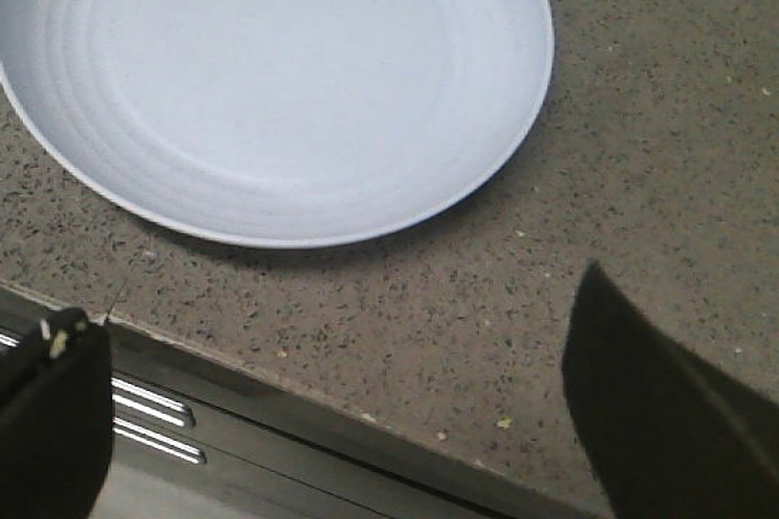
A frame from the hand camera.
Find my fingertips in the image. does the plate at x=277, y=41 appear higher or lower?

higher

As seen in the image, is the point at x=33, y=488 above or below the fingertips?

below

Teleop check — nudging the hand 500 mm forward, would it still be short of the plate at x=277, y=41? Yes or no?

no

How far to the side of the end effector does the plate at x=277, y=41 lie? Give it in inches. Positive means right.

-0.9

